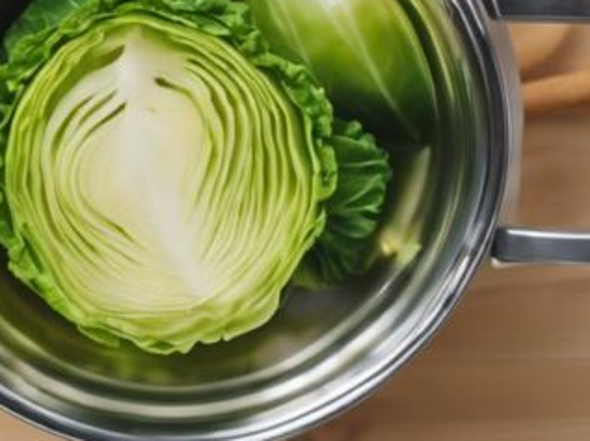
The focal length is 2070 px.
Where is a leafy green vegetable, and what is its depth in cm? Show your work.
Position in the image: (164, 155)
Edge pixels: (23, 13), (332, 281)
Span in the image = √((332 - 23)² + (281 - 13)²) = 409 px
Actual span ≈ 15.6 cm
Distance = focal length · actual span / span in the image = 2070 · 15.6 / 409 = 79.0 cm
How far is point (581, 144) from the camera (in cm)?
97.2
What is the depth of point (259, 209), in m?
0.791
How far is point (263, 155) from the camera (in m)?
0.790
